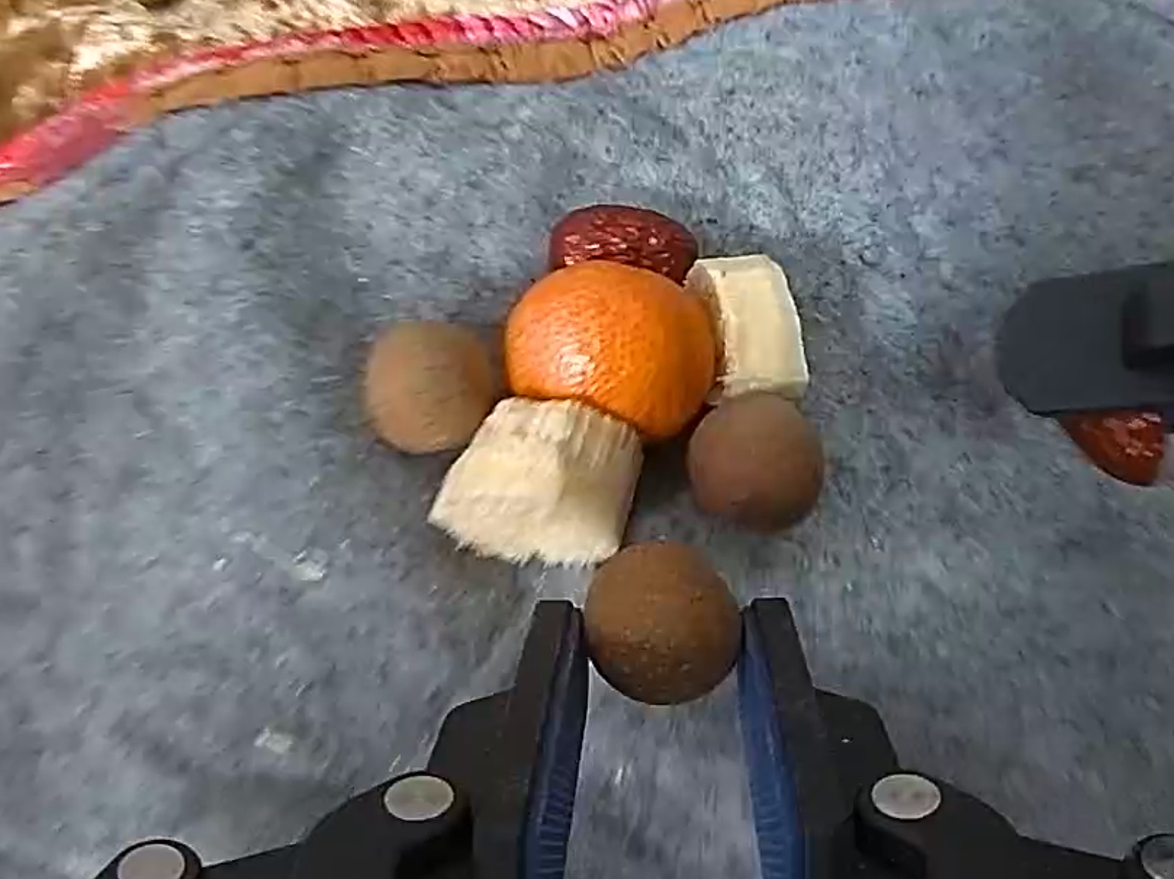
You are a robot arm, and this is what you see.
1. Could you tell me the width of the round brown fruit @ x=666, y=624, in cm? Answer in JSON.
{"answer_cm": 2}
